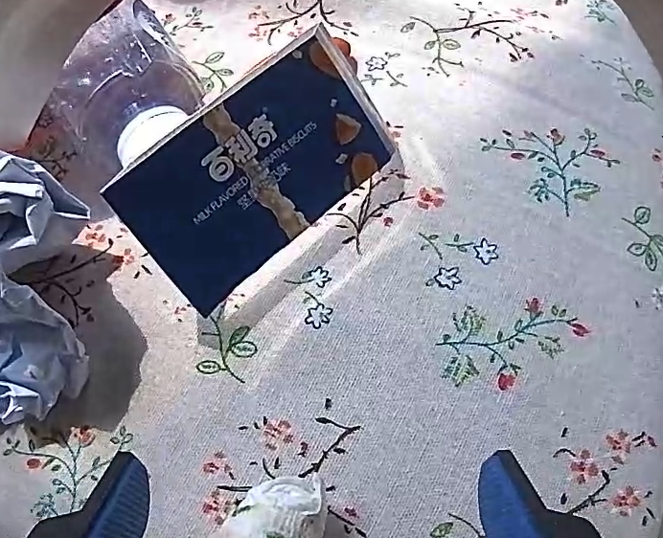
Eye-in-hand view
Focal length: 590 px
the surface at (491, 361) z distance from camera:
7.5 in
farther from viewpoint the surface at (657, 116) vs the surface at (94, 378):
the surface at (657, 116)
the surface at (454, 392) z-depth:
7.4 in
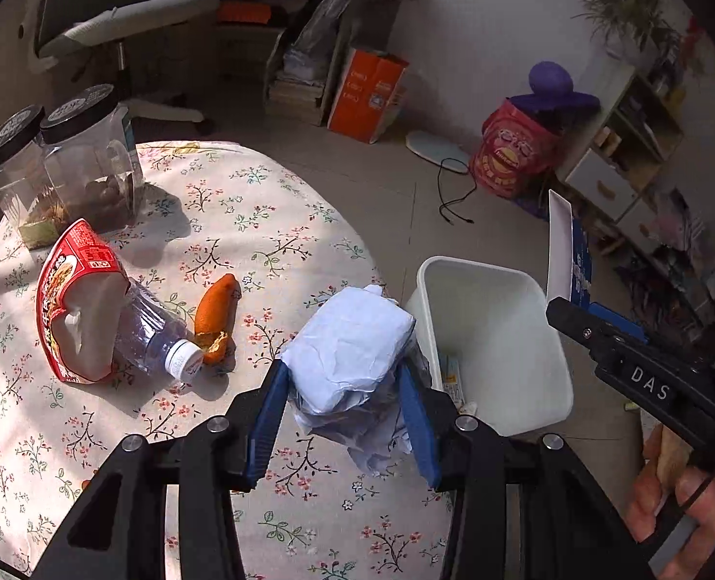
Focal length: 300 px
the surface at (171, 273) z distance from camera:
10.3 in
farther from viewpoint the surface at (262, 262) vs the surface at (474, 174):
the surface at (474, 174)
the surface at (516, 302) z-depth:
16.7 in
